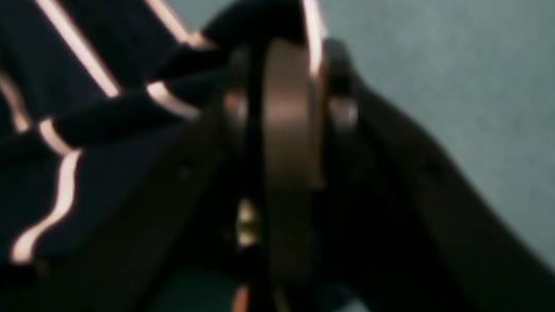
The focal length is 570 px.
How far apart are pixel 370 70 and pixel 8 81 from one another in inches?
4.03

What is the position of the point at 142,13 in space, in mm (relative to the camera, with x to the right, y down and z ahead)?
(-38, -40, 160)

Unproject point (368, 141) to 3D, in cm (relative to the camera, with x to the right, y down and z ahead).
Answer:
(1.5, -0.2, 9.1)

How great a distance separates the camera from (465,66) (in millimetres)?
147

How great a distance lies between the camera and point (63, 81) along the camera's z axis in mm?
159

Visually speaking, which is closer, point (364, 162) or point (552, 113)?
point (364, 162)

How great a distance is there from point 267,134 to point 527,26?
90mm

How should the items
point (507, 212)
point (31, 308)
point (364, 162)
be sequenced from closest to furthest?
point (31, 308), point (364, 162), point (507, 212)

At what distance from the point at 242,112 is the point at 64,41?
8.9 cm

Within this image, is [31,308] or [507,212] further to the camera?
[507,212]

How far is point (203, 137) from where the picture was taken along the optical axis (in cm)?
8.9

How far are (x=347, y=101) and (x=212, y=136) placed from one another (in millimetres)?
23

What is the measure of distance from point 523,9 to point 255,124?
0.09m

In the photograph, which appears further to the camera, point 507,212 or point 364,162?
point 507,212

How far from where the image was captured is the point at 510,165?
14.3 centimetres

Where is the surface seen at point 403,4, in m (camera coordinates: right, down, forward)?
(0.034, -0.041, 0.151)

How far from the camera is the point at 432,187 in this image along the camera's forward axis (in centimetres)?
7.7

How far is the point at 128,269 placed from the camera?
6.6 cm

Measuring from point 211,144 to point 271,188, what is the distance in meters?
0.01

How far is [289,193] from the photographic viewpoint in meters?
0.10

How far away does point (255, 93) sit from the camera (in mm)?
100

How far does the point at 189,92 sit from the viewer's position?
139 mm

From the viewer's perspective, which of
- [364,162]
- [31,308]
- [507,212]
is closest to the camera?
[31,308]
